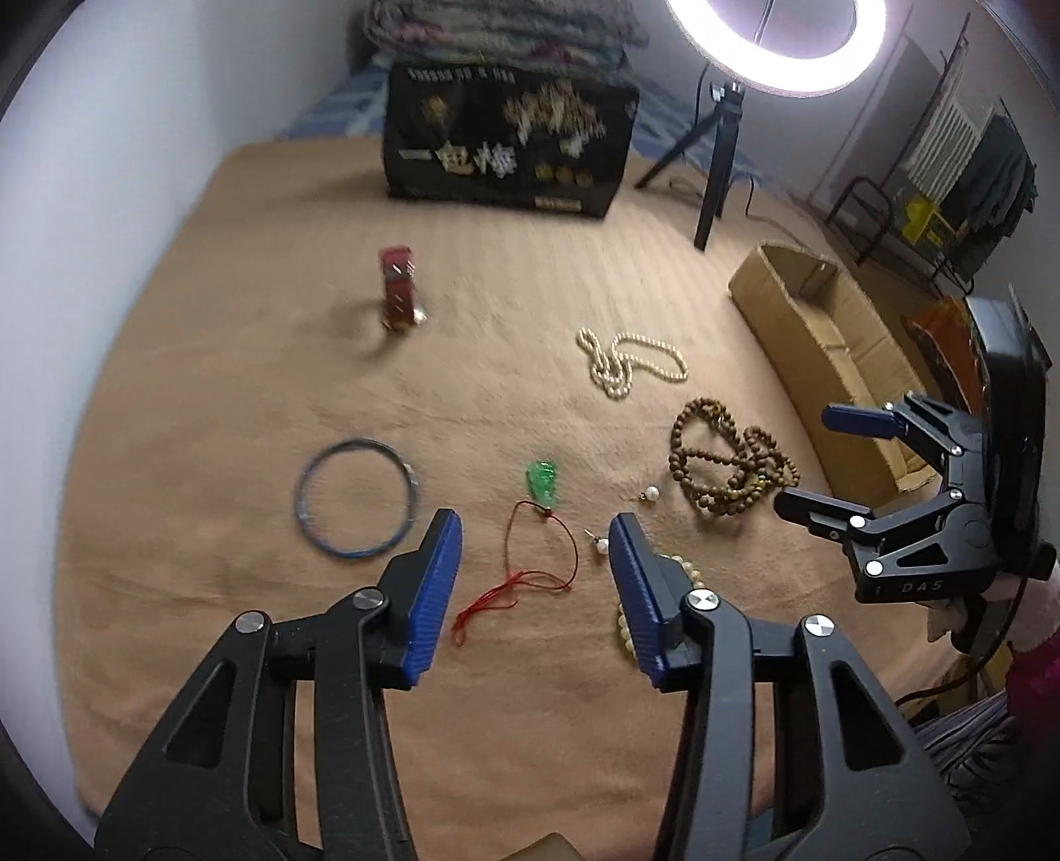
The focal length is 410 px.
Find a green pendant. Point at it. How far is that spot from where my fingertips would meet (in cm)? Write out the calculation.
Where the fingertips would meet: at (530, 524), depth ≈ 13.1 cm
Green pendant: at (542, 481), depth ≈ 23.2 cm
Ahead = object depth − fingertip depth = 23.2 − 13.1 = 10.1 cm
Right of the fingertips ≈ 0.7 cm
Down from the fingertips ≈ 0.2 cm
Total distance = √(ahead² + right² + down²) = √(10.1² + 0.7² + 0.2²) = 10.1 cm
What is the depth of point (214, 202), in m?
0.32
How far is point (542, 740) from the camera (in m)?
0.16
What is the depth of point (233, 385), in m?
0.22
